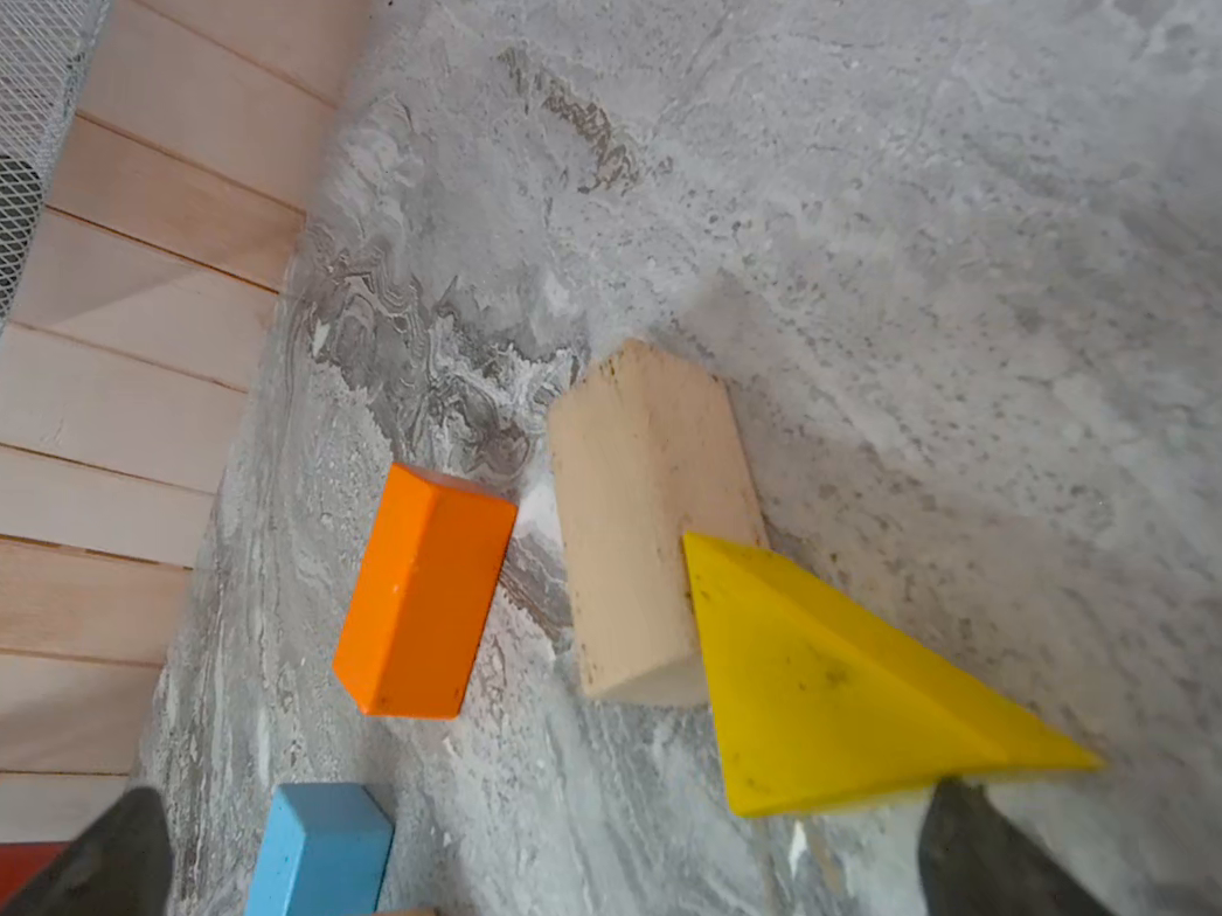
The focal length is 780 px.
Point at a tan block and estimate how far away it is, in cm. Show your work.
Location: (646, 450)
Opposite edges: (563, 536), (759, 510)
Apparent size = √((759 - 563)² + (536 - 510)²) = 198 px
True size ≈ 3.8 cm
Distance from the camera = focal length · true size / apparent size = 780 · 3.8 / 198 = 15.0 cm
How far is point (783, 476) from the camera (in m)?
0.155
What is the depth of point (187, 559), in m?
0.531
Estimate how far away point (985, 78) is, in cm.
14.2
